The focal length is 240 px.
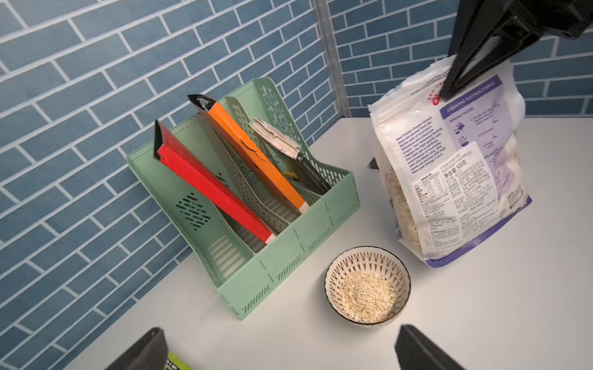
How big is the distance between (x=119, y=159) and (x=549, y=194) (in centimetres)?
78.3

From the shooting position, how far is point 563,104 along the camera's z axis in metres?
0.56

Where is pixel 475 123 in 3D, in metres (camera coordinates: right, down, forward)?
(0.186, -0.060, 0.266)

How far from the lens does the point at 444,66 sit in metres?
0.25

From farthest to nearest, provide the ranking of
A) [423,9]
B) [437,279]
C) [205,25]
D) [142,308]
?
[423,9]
[205,25]
[142,308]
[437,279]

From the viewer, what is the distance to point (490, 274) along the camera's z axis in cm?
34.3

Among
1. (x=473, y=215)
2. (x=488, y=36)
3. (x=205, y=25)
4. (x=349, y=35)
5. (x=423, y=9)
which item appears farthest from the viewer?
(x=349, y=35)

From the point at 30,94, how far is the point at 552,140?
0.94 m

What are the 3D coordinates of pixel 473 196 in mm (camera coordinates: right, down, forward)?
(194, 12, 278)

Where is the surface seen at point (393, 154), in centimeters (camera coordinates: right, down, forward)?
(9.9, -2.8, 25.6)

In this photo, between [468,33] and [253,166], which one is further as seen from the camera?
[253,166]

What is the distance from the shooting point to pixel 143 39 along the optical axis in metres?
0.48

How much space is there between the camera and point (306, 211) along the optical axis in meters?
0.43

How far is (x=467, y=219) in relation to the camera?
0.936ft

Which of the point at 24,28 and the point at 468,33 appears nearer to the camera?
the point at 468,33

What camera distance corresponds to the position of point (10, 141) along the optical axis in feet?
1.25

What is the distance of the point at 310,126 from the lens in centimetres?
84.9

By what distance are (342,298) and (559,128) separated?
21.12 inches

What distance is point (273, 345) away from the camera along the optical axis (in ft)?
1.18

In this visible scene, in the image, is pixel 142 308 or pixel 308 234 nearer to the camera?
pixel 308 234

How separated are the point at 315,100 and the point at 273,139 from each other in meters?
0.48

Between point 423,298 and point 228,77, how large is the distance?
605 millimetres

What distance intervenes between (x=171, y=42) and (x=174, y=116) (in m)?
0.15
